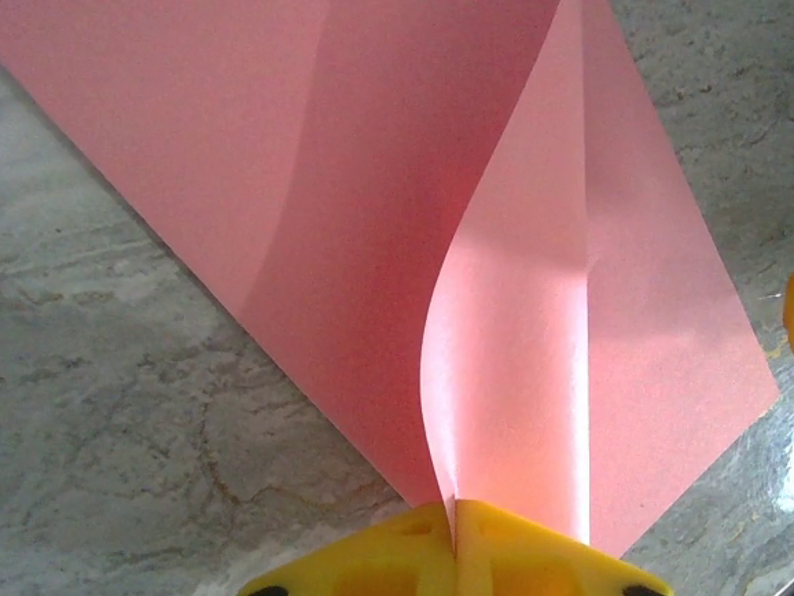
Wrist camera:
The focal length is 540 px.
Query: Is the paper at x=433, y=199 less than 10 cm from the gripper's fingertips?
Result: Yes
